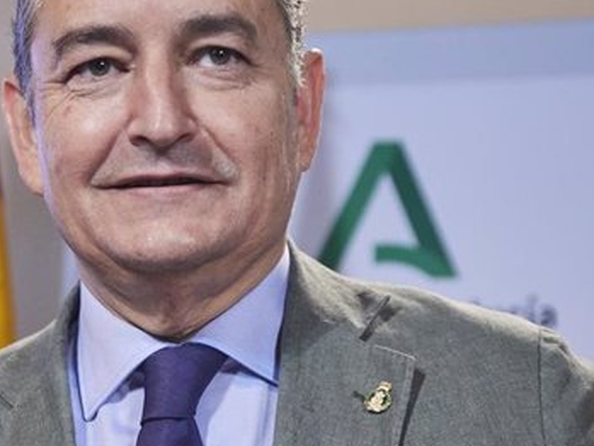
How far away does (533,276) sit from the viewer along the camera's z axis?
3049 millimetres

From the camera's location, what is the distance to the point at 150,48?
1513 millimetres

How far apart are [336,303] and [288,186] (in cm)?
15

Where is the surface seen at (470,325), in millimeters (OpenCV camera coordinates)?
(185, 110, 1614)

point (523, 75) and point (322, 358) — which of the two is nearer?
point (322, 358)

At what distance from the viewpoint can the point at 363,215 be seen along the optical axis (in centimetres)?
312

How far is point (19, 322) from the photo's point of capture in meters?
3.38

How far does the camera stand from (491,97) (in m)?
3.14

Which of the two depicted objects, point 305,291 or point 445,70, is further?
point 445,70

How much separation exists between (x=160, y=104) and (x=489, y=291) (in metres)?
1.69

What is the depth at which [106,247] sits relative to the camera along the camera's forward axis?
1.51m

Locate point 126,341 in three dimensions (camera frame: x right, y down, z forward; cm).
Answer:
(-18, 13, 159)

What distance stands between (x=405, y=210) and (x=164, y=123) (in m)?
1.69

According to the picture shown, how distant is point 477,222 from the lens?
3.10m

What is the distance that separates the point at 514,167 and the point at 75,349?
159 centimetres

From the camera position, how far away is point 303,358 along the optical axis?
5.13 ft

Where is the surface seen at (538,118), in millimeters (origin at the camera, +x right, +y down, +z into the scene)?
(495, -215, 3103)

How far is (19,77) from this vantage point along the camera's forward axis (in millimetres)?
1738

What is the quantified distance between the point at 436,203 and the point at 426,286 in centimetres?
18

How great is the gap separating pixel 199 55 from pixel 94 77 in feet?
0.37

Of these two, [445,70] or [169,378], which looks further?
[445,70]
